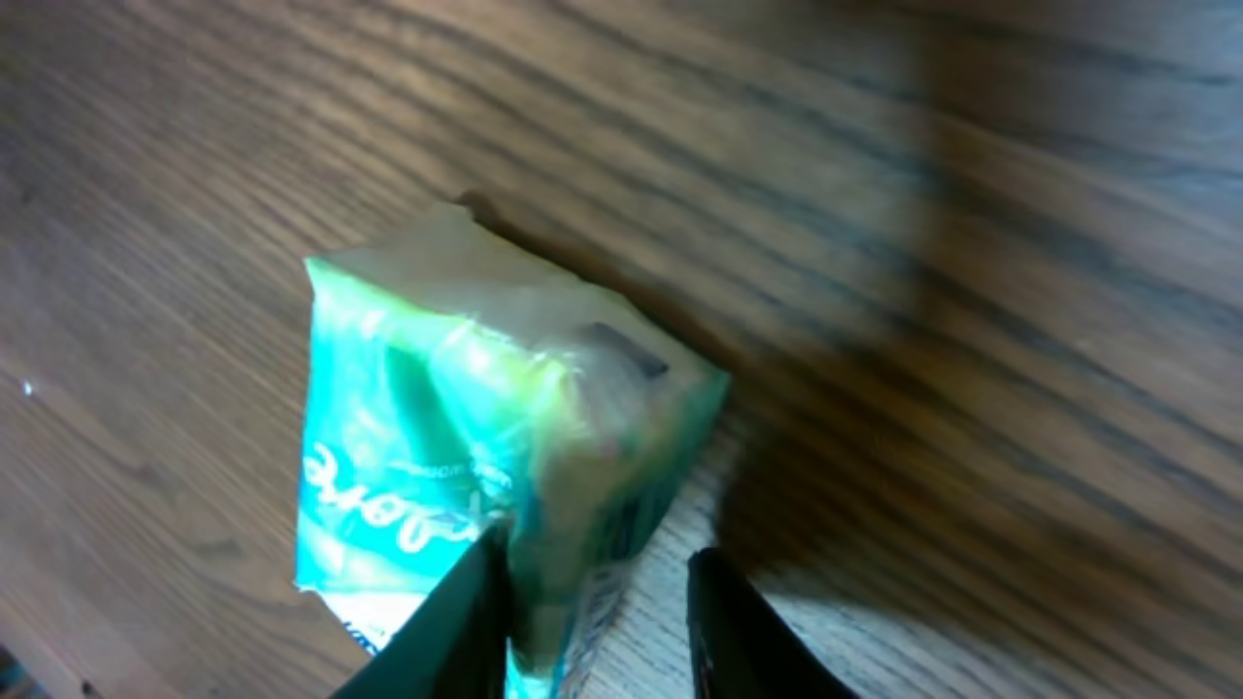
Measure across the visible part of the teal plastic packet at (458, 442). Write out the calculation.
Real span: about 6.8 cm
Edge pixels: (360, 640), (549, 263)
Span in the image = sqrt((549 - 360)^2 + (640 - 263)^2) = 422 px
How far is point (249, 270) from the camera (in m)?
0.132
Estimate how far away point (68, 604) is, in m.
0.270
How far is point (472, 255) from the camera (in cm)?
9.2
